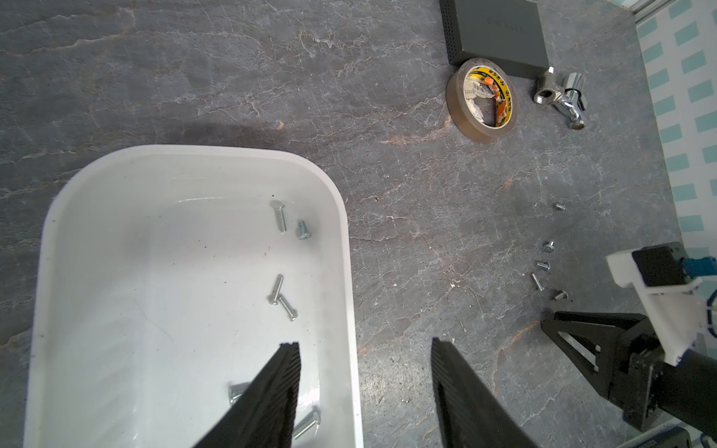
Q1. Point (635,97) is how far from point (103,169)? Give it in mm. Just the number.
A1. 775

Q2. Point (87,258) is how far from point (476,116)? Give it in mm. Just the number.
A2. 375

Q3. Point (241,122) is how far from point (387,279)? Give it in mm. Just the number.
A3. 197

